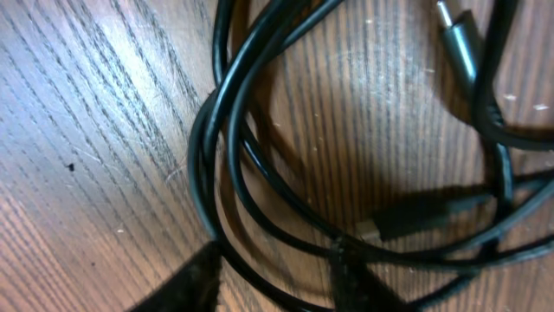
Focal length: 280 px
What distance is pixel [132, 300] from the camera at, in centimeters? Looks like 14.1 centimeters.
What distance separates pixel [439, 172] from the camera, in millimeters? Depth: 101 millimeters.
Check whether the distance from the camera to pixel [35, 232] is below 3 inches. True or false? false
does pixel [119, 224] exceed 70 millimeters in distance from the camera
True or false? true
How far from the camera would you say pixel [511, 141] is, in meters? Depth: 0.090 meters.
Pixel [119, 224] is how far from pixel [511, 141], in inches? They're about 5.9 inches apart.
